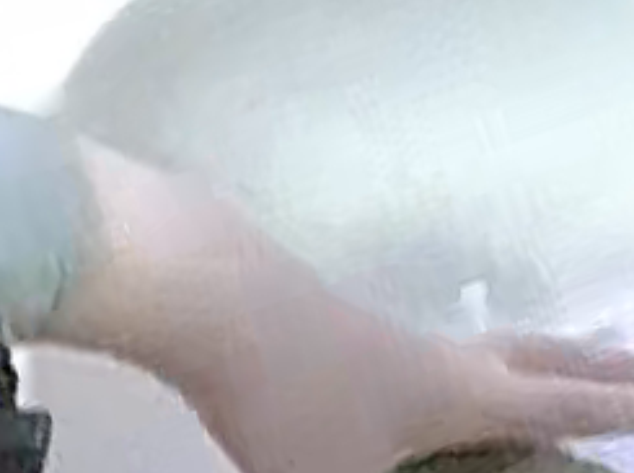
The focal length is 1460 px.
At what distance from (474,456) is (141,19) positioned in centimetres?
22.5

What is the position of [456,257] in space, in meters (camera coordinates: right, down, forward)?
(0.061, 0.009, 0.630)

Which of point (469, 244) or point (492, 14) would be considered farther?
point (469, 244)

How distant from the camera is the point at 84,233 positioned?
1.114 ft

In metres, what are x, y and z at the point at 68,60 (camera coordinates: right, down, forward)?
(-0.091, -0.065, 0.541)

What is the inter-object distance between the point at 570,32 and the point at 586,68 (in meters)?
0.02

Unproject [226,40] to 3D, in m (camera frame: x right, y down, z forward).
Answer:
(-0.034, -0.075, 0.558)

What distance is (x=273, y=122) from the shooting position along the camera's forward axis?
588 mm

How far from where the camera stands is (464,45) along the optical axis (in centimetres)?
57.4

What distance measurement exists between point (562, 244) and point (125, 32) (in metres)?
0.21

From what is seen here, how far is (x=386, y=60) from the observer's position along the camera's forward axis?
0.58 metres

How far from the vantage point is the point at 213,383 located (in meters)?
0.35

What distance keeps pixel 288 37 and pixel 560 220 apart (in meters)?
0.15

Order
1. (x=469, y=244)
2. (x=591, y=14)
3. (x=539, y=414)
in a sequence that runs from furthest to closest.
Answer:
(x=469, y=244) > (x=591, y=14) > (x=539, y=414)

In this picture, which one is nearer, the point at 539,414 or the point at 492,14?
the point at 539,414

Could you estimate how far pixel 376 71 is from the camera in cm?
57.9

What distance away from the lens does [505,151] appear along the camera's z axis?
604 mm

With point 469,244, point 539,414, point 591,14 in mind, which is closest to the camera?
point 539,414

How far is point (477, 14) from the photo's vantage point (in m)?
0.56

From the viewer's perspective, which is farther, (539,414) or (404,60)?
(404,60)

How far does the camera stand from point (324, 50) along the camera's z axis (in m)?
0.57

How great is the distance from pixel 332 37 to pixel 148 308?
0.817 ft

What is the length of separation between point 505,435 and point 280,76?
0.719 feet
